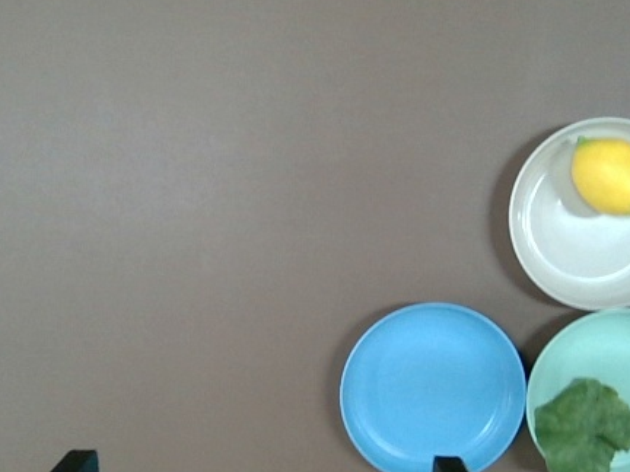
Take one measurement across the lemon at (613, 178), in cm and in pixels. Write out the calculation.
Real size ~ 7.3 cm
Edge pixels: (613, 139), (613, 213)
Size in pixels = 213 - 139 = 74 px
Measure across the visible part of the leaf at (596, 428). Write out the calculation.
Real size ~ 8.7 cm
Edge pixels: (562, 390), (616, 451)
Size in pixels = sqrt((616 - 562)**2 + (451 - 390)**2) = 81 px
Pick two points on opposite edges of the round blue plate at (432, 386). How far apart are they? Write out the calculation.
Real size ~ 19.8 cm
Edge pixels: (343, 413), (523, 369)
Size in pixels = sqrt((523 - 343)**2 + (413 - 369)**2) = 185 px
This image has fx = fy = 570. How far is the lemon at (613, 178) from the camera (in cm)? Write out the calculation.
Distance = focal length * real size / size in pixels = 570 * 7.3 / 74 = 56.2 cm
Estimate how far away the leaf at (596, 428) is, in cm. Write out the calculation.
Distance = focal length * real size / size in pixels = 570 * 8.7 / 81 = 61.2 cm
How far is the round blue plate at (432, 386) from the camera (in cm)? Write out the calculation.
Distance = focal length * real size / size in pixels = 570 * 19.8 / 185 = 61.0 cm
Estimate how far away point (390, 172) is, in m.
0.606
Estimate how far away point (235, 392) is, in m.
0.629
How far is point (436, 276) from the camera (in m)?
0.614
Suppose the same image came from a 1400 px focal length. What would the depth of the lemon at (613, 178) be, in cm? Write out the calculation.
Distance = focal length * real size / size in pixels = 1400 * 7.3 / 74 = 138.1 cm
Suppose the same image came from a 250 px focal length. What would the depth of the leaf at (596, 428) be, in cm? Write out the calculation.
Distance = focal length * real size / size in pixels = 250 * 8.7 / 81 = 26.9 cm
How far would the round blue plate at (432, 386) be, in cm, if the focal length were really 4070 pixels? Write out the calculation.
Distance = focal length * real size / size in pixels = 4070 * 19.8 / 185 = 435.6 cm
